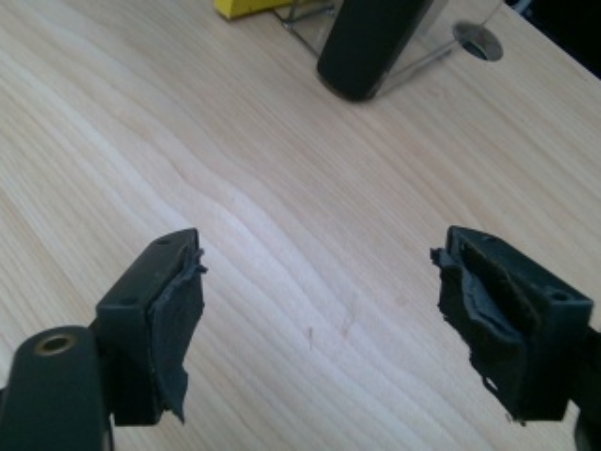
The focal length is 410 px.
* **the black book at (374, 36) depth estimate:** 23.0cm
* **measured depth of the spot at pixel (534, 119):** 31.9cm
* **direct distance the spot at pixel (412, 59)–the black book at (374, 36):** 8.9cm
